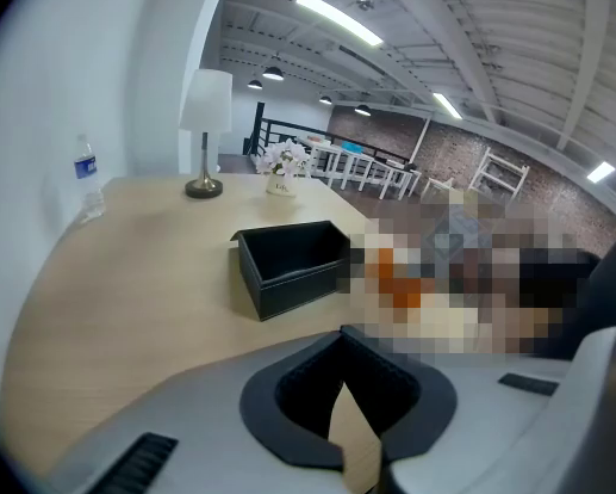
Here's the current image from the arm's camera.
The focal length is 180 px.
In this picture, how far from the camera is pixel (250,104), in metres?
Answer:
4.395 metres.
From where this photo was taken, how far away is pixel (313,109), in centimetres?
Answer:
541.7 centimetres.
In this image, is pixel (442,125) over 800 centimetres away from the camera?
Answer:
No.
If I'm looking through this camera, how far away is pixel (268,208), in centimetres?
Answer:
59.1 centimetres.
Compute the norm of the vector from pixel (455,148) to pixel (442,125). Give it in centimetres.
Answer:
83.1 centimetres.
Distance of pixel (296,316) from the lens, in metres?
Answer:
0.301 metres.
